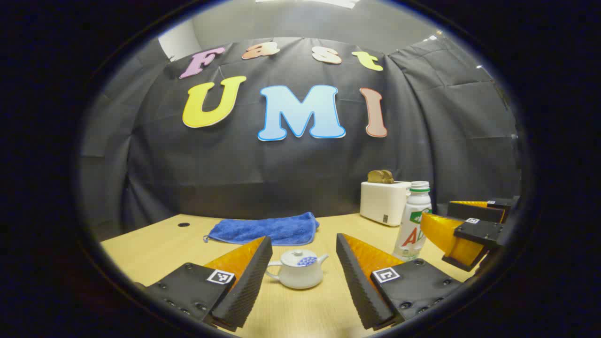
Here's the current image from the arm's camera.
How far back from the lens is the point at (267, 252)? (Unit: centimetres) About 12.1 centimeters
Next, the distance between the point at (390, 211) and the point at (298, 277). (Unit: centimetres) About 38.7 centimeters
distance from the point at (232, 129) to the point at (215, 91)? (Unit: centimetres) About 29.4 centimeters
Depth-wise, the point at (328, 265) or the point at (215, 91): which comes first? The point at (328, 265)
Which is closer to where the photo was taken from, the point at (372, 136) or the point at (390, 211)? The point at (390, 211)
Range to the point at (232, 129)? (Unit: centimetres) About 60.1 centimeters
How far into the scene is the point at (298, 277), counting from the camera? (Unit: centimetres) About 18.2 centimeters
